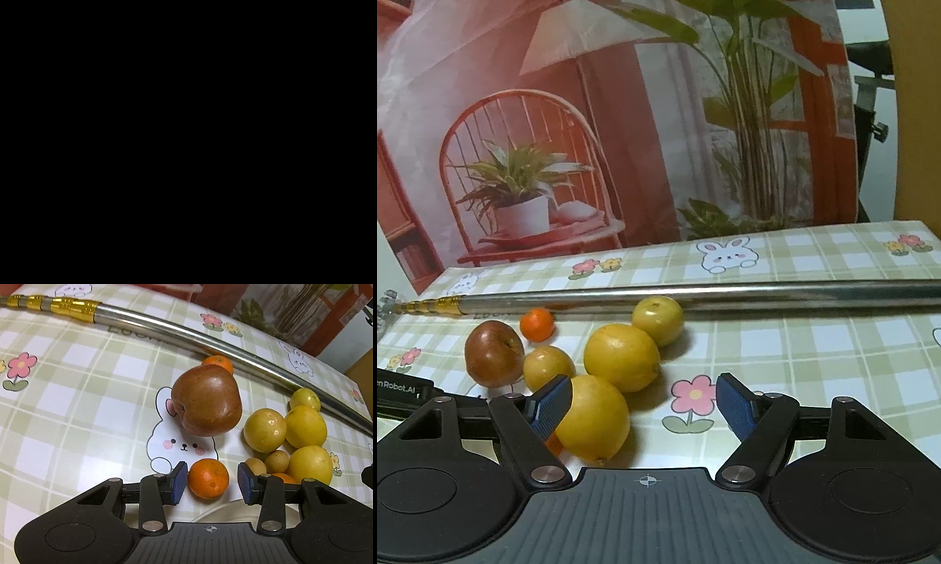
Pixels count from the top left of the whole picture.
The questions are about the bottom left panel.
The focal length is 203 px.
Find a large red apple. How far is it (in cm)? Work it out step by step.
Position in the image: (207, 404)
Edges: (195, 367), (219, 435)
Size in pixels = √((219 - 195)² + (435 - 367)²) = 72 px
Actual size ≈ 6.4 cm
Depth = focal length × actual size / size in pixels = 203 × 6.4 / 72 = 18.0 cm
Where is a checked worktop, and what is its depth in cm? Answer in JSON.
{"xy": [67, 398], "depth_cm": 15.9}
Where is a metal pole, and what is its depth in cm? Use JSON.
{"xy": [243, 360], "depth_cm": 26.3}
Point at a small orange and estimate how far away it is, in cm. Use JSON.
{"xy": [208, 478], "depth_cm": 15.9}
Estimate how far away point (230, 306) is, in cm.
53.1
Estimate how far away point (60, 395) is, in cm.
15.7
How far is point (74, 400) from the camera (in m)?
0.162
